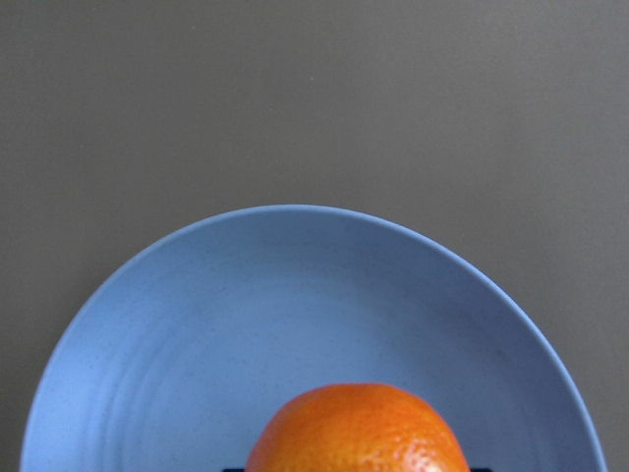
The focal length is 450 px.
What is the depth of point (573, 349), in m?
0.187
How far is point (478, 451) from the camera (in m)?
0.185
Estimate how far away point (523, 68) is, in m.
0.201
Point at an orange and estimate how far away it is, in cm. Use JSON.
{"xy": [360, 433], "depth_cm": 12.3}
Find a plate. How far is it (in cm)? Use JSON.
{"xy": [245, 315], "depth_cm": 20.4}
